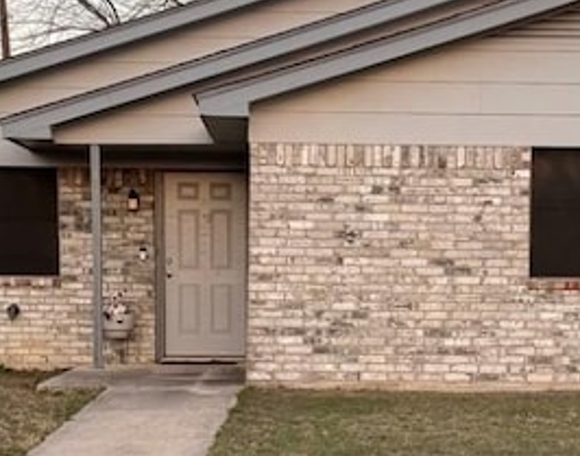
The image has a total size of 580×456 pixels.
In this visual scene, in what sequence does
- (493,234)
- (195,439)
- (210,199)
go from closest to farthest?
(195,439), (493,234), (210,199)

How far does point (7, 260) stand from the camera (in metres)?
12.3

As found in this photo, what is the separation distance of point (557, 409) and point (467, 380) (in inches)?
46.6

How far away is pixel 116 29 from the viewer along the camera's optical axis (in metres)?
11.9

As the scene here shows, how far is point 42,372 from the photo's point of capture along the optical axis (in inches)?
482

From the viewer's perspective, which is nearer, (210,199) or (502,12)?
(502,12)

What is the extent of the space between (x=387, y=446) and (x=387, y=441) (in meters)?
0.15

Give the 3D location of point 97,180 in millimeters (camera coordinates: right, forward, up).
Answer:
(-2047, 11151, 528)

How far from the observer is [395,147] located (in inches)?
389

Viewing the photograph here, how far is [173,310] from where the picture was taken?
12.5 m

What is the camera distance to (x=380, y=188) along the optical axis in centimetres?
995

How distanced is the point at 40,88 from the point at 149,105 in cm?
181

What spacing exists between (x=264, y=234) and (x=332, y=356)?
1.36 metres

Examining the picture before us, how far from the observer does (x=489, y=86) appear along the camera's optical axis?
970cm

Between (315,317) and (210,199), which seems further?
(210,199)

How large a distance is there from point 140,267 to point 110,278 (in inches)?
14.4

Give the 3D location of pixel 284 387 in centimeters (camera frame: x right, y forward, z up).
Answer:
(-4, 1021, -153)

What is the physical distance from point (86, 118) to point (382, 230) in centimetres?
343

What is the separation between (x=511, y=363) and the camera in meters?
10.0

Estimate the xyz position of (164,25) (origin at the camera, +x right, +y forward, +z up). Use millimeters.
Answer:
(-1483, 12117, 2406)

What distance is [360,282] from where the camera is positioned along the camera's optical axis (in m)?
10.1

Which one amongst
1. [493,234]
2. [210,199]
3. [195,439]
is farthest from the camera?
[210,199]
